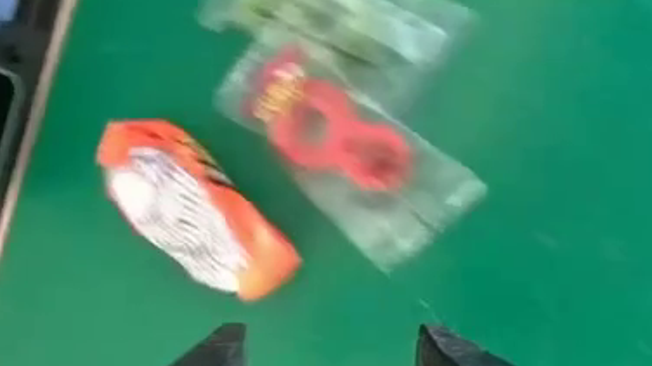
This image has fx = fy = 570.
1. In image space from the wrist cam, does the gripper go up or down toward the orange candy wrapper @ (169, 186)?
Up.
2. Teleop check — nudging the hand 30 mm forward, would it still be short of the orange candy wrapper @ (169, 186)? Answer yes or no.
Yes.
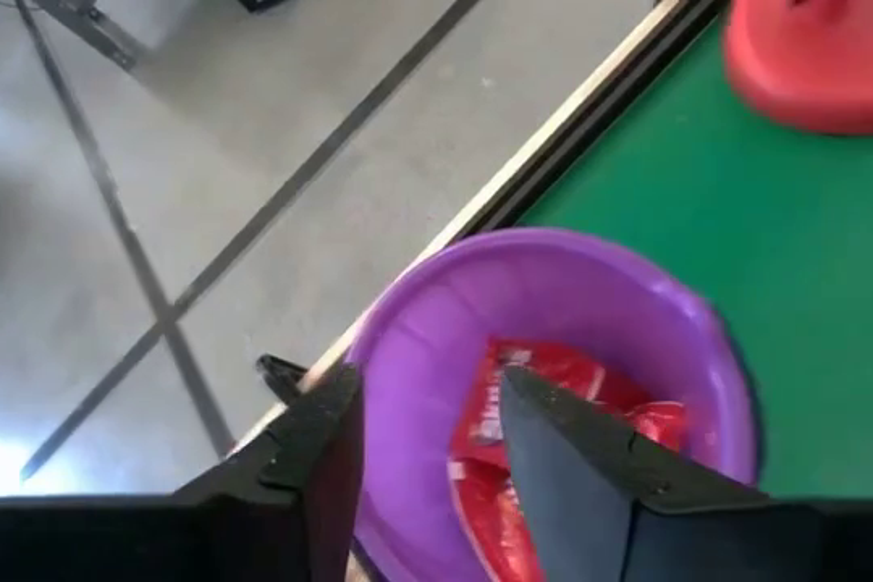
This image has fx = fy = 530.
3. Teleop check — nudging the hand 60 mm forward, would it still be short of the purple bucket @ (531, 283)? Answer yes or no.
Yes.
